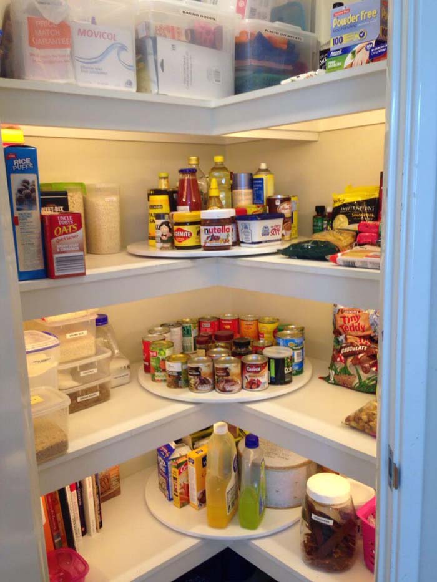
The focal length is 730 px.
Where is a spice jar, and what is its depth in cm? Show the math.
Location: (328, 524)
Endpoints: (326, 473), (330, 571)
Span in the image = sqrt((330 - 326)^2 + (571 - 473)^2) = 98 px
Physical span: about 24.4 cm
Depth = focal length * physical span / span in the image = 730 * 24.4 / 98 = 181.8 cm
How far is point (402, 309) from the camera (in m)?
1.253
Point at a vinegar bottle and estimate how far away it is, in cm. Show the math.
Location: (221, 477)
Endpoints: (221, 527), (222, 422)
Span in the image = sqrt((222 - 221)^2 + (527 - 422)^2) = 105 px
Physical span: about 27.9 cm
Depth = focal length * physical span / span in the image = 730 * 27.9 / 105 = 194.0 cm
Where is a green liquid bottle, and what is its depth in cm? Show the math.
Location: (252, 484)
Endpoints: (251, 529), (252, 434)
Span in the image = sqrt((252 - 251)^2 + (529 - 434)^2) = 95 px
Physical span: about 25.4 cm
Depth = focal length * physical span / span in the image = 730 * 25.4 / 95 = 195.2 cm
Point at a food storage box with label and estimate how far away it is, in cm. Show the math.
Location: (271, 53)
Endpoints: (235, 64), (316, 40)
Span in the image = sqrt((316 - 235)^2 + (64 - 40)^2) = 84 px
Physical span: about 22.3 cm
Depth = focal length * physical span / span in the image = 730 * 22.3 / 84 = 193.8 cm
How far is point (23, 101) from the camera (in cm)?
157.5
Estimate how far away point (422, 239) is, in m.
1.225
